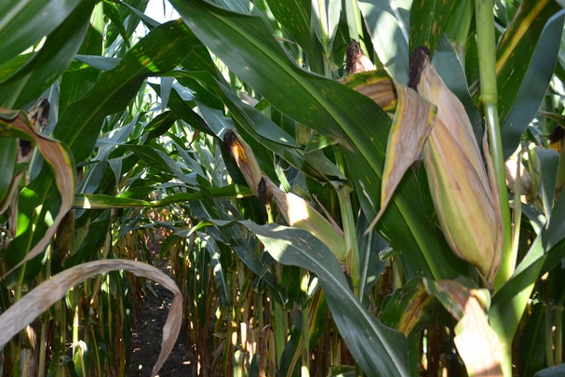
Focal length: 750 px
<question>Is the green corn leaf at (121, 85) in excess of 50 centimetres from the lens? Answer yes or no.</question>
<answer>Yes.</answer>
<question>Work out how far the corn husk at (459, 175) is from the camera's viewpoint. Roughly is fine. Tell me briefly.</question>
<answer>It's roughly 85 centimetres from the lens.</answer>
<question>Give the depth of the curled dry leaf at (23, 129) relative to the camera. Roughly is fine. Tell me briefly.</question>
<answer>It's about 83 centimetres away.</answer>
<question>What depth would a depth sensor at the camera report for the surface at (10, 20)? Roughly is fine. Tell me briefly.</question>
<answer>It's 80 centimetres away.</answer>
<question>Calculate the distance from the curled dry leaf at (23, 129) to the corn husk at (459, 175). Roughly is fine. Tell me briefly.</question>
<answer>That's roughly 49 centimetres.</answer>
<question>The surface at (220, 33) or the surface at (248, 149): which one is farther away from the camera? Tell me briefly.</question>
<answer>That's the surface at (248, 149).</answer>
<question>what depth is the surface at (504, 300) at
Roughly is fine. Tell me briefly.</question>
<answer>Somewhere near 86 centimetres.</answer>
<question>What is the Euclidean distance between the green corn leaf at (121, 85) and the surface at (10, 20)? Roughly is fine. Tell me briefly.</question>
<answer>Somewhere around 31 centimetres.</answer>
